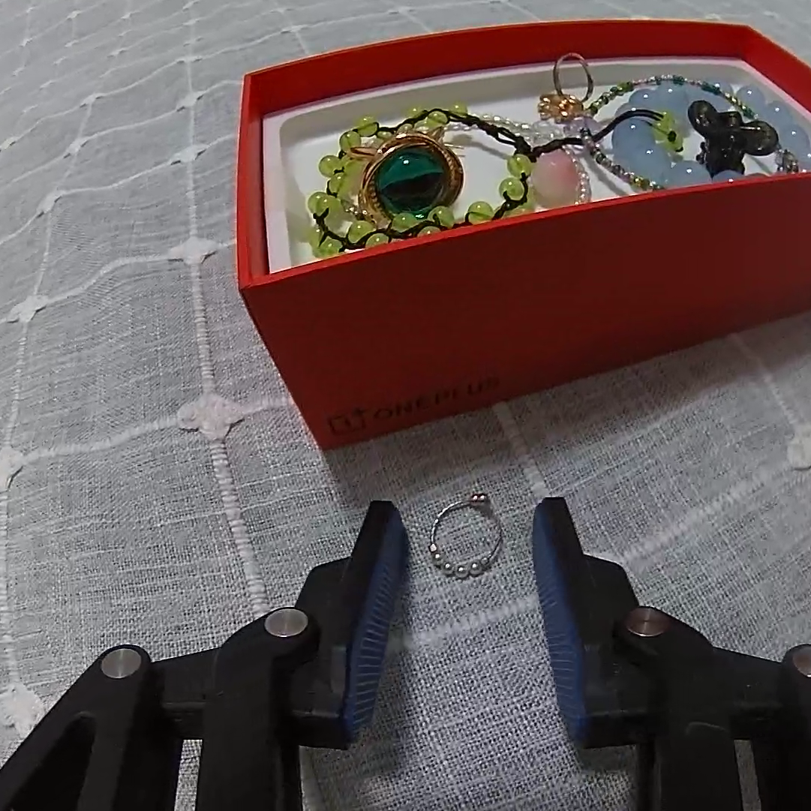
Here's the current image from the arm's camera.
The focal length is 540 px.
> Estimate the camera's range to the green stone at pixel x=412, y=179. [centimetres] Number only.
11.1
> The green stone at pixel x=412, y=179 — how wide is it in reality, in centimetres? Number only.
1.5
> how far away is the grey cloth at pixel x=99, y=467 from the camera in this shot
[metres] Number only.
0.114
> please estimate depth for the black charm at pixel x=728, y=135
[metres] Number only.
0.118
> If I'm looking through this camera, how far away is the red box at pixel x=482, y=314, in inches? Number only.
4.0
